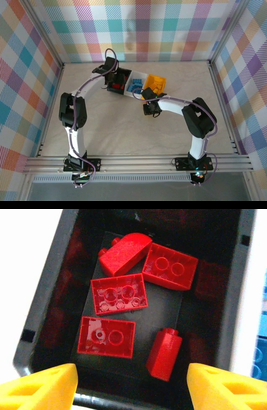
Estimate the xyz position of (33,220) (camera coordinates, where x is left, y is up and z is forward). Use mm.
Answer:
(105, 97, 176)

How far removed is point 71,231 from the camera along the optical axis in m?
0.102

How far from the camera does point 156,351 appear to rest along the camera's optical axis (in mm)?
151

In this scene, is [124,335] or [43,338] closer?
[43,338]

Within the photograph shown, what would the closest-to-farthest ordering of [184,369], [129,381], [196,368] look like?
1. [196,368]
2. [184,369]
3. [129,381]

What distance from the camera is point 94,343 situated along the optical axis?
0.483ft

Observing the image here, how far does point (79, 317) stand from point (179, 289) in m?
0.105

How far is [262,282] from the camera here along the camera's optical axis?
0.583 ft

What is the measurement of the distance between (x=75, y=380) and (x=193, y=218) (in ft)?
0.477

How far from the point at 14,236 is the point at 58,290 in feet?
0.404

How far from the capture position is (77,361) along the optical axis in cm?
16.3

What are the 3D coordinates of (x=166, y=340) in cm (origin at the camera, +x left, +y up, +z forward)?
(-3.1, -2.7, 14.3)

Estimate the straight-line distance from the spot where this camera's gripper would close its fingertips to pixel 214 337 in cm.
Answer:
5.8

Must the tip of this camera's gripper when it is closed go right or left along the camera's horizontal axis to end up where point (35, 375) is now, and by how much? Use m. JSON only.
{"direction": "left", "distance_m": 0.045}

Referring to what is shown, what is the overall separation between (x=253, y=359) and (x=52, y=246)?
0.200 metres

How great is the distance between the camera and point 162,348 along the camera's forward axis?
0.468ft

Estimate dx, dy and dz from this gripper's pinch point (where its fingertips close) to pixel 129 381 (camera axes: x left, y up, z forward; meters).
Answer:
(0.002, -0.034, 0.067)

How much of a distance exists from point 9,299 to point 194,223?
19.3 centimetres

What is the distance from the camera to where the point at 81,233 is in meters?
0.117

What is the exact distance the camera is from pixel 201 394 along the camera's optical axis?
0.250ft

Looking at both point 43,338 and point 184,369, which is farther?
point 184,369

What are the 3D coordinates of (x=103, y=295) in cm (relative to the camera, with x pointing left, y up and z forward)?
(2.6, 1.4, 15.5)

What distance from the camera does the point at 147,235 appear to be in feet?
0.549

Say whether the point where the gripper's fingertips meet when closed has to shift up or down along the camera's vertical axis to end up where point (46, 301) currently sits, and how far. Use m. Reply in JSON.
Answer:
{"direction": "up", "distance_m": 0.040}

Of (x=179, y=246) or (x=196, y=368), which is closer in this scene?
(x=196, y=368)

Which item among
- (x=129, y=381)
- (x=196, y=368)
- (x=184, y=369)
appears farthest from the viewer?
(x=129, y=381)

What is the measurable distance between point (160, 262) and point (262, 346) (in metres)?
0.128
